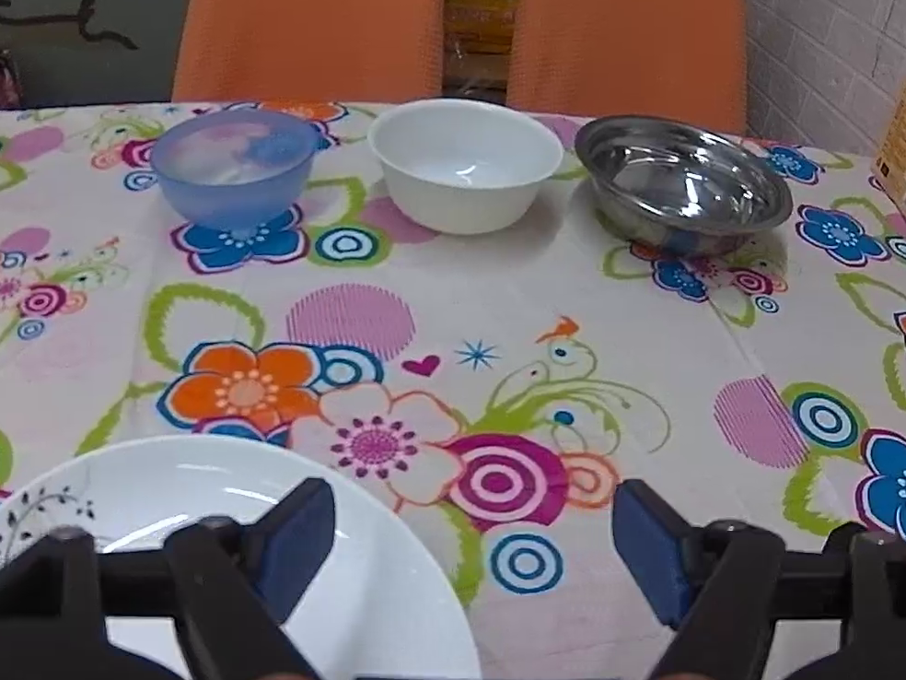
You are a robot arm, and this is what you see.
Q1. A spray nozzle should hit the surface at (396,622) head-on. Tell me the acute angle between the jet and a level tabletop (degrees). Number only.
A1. 38

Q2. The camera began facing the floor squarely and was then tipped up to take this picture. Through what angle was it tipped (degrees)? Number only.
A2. 47

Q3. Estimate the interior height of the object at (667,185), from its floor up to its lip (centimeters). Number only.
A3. 3.1

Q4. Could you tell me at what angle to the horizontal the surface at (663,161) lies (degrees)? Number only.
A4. 34

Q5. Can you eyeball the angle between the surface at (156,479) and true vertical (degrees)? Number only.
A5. 37

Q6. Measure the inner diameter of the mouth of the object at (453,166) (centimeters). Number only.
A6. 10.6

